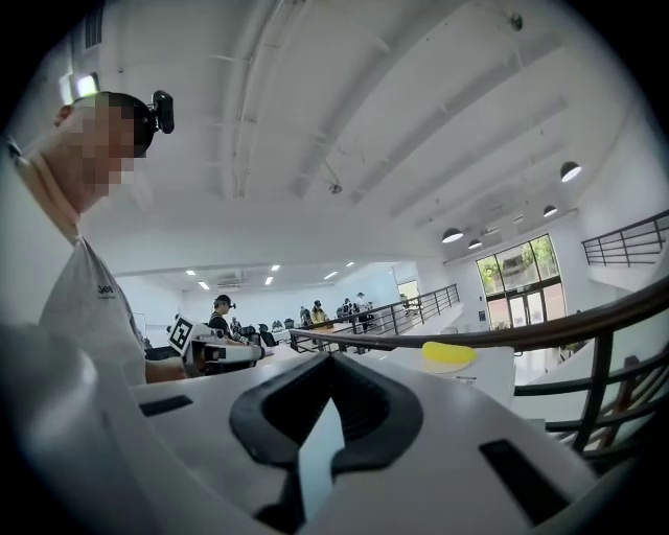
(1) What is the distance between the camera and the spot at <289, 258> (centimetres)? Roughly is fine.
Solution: The spot at <289, 258> sits about 284 centimetres away.
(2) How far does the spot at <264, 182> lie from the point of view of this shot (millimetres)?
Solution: Approximately 2540 millimetres.
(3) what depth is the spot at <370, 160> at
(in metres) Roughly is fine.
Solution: It's 2.69 metres away.
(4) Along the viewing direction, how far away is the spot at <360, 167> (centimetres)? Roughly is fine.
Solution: Close to 284 centimetres.
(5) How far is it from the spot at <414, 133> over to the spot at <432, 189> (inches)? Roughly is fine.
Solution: Approximately 70 inches.
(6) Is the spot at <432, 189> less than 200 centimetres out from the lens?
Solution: No
